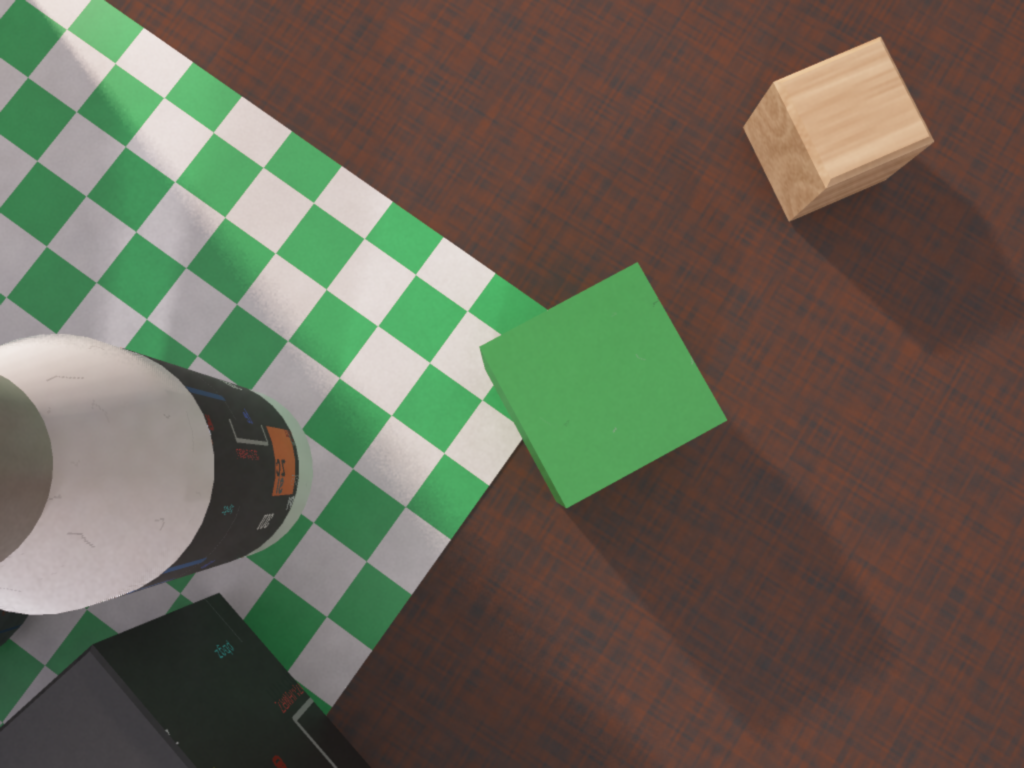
the camera and the block at (600,386) less than 80 mm apart? Return a boolean. -> false
Can you see whether the spot at pixel (545,391) or the spot at pixel (177,410) is farther from the camera? -> spot at pixel (545,391)
How far away does the spot at pixel (937,126) sit from the point where this was shot? (in mm) -> 236
Estimate depth: the spot at pixel (590,138). (in mm) -> 235
